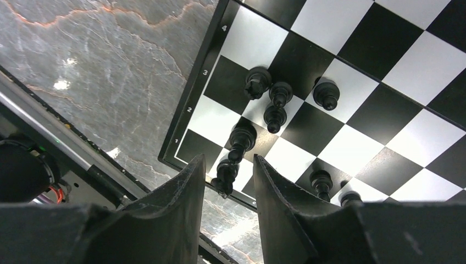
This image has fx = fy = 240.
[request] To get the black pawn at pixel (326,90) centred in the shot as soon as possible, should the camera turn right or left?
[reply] Right
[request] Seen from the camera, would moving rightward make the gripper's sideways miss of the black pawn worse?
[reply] No
